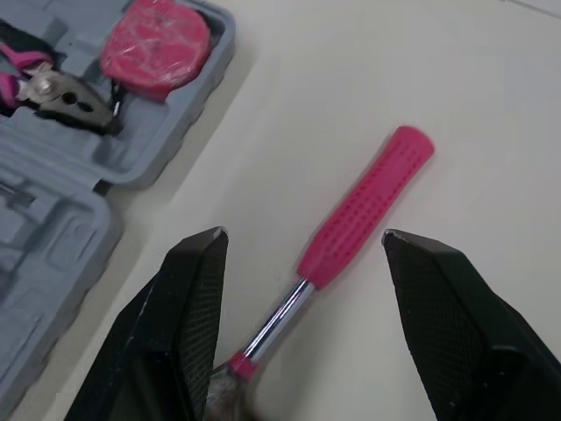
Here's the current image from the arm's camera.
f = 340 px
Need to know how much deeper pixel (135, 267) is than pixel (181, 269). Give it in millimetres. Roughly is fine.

97 mm behind.

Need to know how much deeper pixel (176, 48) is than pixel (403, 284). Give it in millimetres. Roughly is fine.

95 mm behind.

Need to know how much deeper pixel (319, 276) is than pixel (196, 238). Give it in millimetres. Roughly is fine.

79 mm behind.

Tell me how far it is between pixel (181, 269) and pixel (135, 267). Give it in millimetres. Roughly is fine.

Roughly 110 mm in a straight line.

